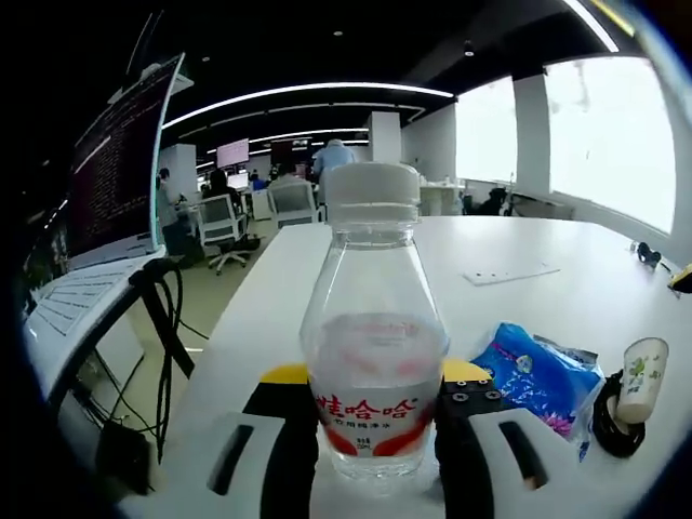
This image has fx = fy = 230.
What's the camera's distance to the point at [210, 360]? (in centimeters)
Its depth is about 22 centimeters.
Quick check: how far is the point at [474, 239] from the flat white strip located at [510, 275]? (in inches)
About 10 inches, straight-line.
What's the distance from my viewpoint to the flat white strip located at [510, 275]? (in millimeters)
Its depth is about 418 millimeters.
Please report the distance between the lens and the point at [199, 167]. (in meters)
The depth is 4.46 meters.
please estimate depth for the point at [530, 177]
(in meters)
I'd estimate 2.29 meters.
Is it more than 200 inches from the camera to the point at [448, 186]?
no
